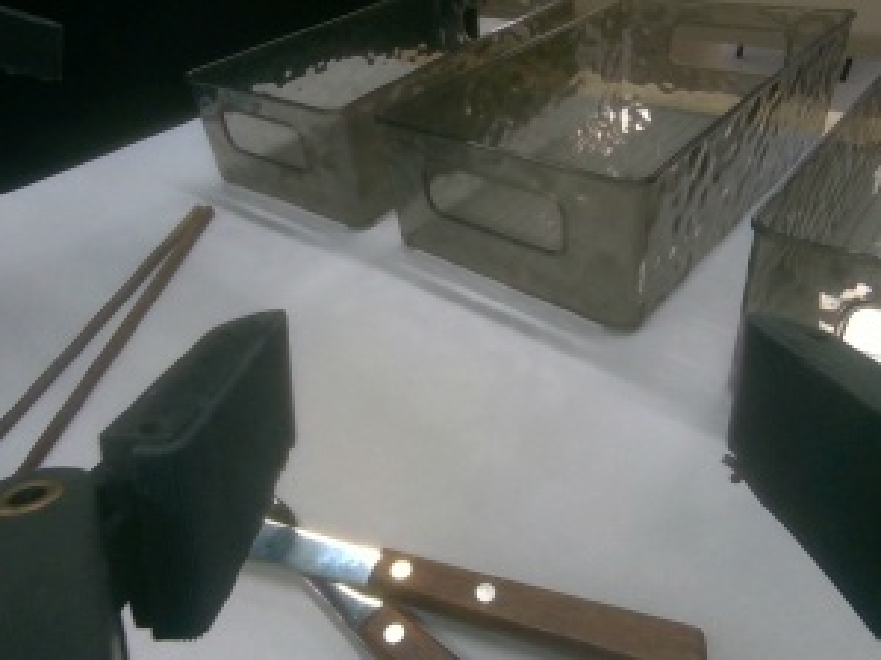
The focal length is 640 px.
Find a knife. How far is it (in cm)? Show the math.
Position in the image: (608, 632)
Endpoints: (473, 621), (485, 576)
Span in the image = sqrt((485 - 473)^2 + (621 - 576)^2) = 47 px
Real span: about 1.3 cm
Depth = focal length * real span / span in the image = 640 * 1.3 / 47 = 17.7 cm
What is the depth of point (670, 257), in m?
0.287
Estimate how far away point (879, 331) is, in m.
0.223
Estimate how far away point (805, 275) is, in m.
0.204
